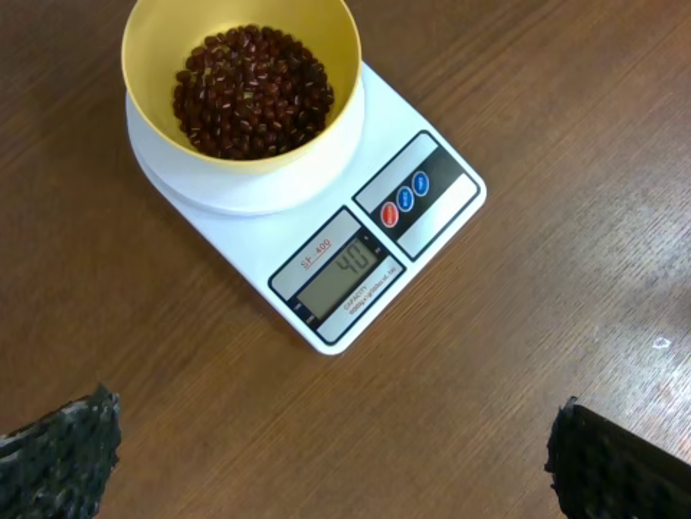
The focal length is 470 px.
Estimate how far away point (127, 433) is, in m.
0.28
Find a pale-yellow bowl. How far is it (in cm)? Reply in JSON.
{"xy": [170, 23], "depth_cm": 25.4}
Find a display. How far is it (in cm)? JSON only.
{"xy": [351, 264], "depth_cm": 28.7}
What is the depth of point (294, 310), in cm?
27.9
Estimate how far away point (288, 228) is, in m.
0.28
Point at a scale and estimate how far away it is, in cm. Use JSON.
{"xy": [330, 228], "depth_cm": 28.7}
